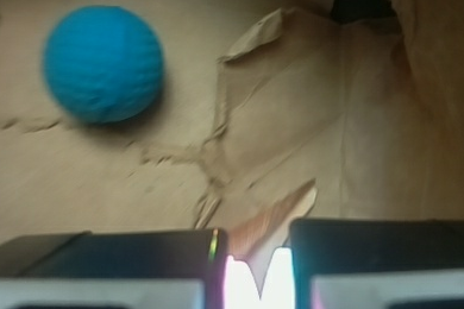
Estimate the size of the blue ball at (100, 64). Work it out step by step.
Physical span ≈ 3.8 cm
Edges: (43, 64), (162, 64)
Span in pixels = 162 − 43 = 119 px
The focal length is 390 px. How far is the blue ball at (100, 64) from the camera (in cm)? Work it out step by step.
Distance from the camera = focal length × physical span / span in pixels = 390 × 3.8 / 119 = 12.5 cm
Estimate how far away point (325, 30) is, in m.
0.169
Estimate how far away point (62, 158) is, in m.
0.146
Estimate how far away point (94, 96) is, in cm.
12.1
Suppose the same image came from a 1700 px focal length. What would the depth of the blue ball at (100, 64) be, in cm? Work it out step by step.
Distance from the camera = focal length × physical span / span in pixels = 1700 × 3.8 / 119 = 54.3 cm
